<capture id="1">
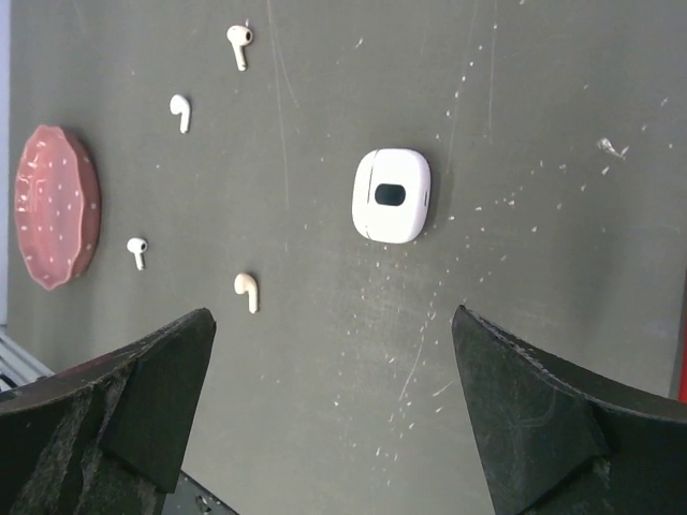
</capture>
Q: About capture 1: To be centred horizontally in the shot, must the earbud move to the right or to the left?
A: right
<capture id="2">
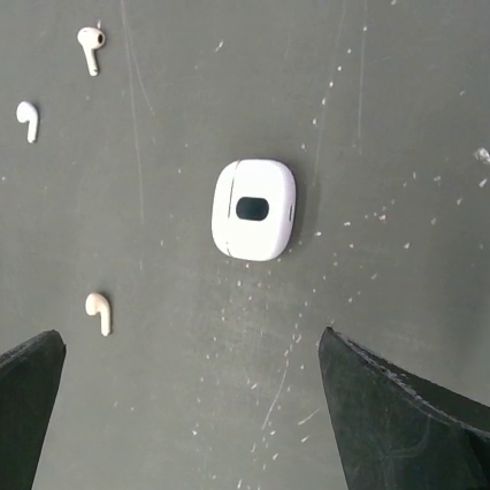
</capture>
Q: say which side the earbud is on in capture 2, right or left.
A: left
